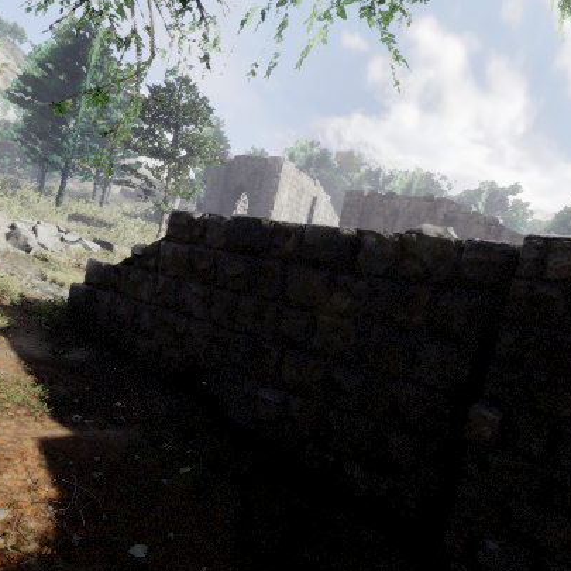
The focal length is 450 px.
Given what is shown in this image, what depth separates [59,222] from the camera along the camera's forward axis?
59.7 ft

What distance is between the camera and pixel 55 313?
723cm

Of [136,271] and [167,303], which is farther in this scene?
[136,271]

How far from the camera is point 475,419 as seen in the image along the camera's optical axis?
3.46 metres

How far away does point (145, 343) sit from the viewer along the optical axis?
21.7 ft

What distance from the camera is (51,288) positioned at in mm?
9164

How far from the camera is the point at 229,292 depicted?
5781 millimetres

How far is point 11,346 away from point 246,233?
328 centimetres

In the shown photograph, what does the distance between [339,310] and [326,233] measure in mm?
865

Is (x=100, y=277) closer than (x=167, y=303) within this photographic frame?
No

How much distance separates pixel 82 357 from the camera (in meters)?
6.16

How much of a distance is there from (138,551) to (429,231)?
3722mm

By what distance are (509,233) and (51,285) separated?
20851mm

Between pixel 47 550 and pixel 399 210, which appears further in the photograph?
pixel 399 210

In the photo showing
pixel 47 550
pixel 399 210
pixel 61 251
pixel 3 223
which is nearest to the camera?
pixel 47 550

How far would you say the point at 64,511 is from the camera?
10.5 ft

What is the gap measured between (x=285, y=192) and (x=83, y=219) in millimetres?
13083

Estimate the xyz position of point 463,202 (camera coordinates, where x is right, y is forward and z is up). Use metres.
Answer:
(25.33, 65.88, 11.52)

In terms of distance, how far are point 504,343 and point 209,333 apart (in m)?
3.63

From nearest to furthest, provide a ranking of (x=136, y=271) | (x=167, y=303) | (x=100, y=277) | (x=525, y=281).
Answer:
1. (x=525, y=281)
2. (x=167, y=303)
3. (x=136, y=271)
4. (x=100, y=277)

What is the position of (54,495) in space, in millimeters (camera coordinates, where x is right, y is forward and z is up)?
(-1801, 3363, -1636)

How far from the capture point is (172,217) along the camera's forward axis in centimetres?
657

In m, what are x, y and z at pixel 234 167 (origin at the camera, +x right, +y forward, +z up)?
(-3.48, 32.87, 8.00)
